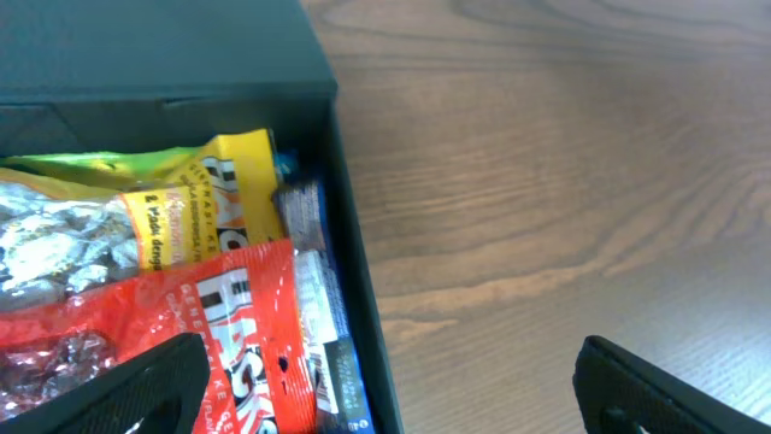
If this photo were rotated 180 degrees, would the dark lid at pixel (87, 48) end up right of centre?
Answer: Yes
If the camera wanted to lean toward the dark lid at pixel (87, 48), which way would it lean, right or left?
Answer: Left
